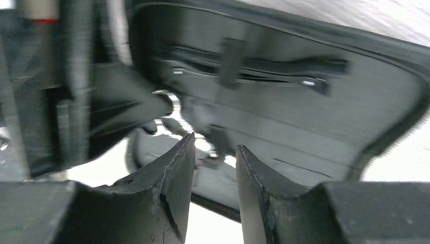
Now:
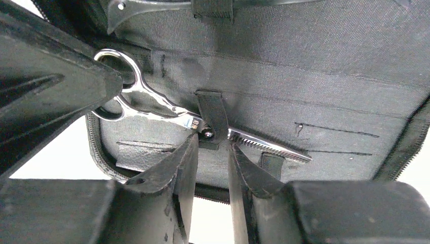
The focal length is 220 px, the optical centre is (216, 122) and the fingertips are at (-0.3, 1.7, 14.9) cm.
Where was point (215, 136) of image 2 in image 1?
[218, 158]
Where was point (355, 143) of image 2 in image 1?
[315, 180]
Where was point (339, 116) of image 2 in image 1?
[305, 158]
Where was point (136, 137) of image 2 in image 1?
[160, 151]
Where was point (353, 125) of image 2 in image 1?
[314, 166]
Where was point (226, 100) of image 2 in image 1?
[229, 134]
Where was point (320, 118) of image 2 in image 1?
[291, 158]
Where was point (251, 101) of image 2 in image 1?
[245, 138]
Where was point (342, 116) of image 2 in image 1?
[307, 159]
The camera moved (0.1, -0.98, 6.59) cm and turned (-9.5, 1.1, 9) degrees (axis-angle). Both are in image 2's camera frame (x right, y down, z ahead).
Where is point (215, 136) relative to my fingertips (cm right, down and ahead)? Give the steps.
In image 1: (218, 158)
Lens distortion: small
With the camera's turn undone = (218, 158) rotated by (9.5, -1.1, -9) degrees = (216, 121)
Parallax in y = 121 - 136 = -15 px
Pixels from centre = 121 - 122 = -1 px
Depth = (focal length * move down - pixels from centre * move ahead) / parallax = (220 * (-0.98) - (-1) * 6.59) / (-15) = (-215.6 - (-6.59)) / (-15) = -209.01 / (-15) = 13.9 cm
Right of the camera = (x - centre x) * depth / focal length = (215 - 216) * 13.9 / 220 = -0.1 cm
Down from the camera = (y - centre y) * depth / focal length = (136 - 122) * 13.9 / 220 = 0.9 cm
Offset = (right, down, depth) - fingertips = (-0.1, 0.9, 13.9) - (-0.3, 1.7, 14.9) = (0.2, -0.8, -1.0) cm
Between the fingers? maybe
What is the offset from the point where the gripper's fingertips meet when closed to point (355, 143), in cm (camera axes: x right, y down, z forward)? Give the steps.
In image 1: (315, 180)
Lens distortion: small
With the camera's turn undone = (315, 180) rotated by (9.5, -1.1, -9) degrees = (313, 127)
Parallax in x = 313 - 355 = -42 px
Pixels from centre = 313 - 216 = 97 px
Depth = (focal length * move right - pixels from centre * move ahead) / parallax = (220 * 0.1 - 97 * 6.59) / (-42) = (22 - 639.23) / (-42) = -617.23 / (-42) = 14.7 cm
Right of the camera = (x - centre x) * depth / focal length = (355 - 216) * 14.7 / 220 = 9.3 cm
Down from the camera = (y - centre y) * depth / focal length = (143 - 122) * 14.7 / 220 = 1.4 cm
Offset = (right, down, depth) - fingertips = (9.3, 1.4, 14.7) - (-0.3, 1.7, 14.9) = (9.6, -0.3, -0.2) cm
Between the fingers? no
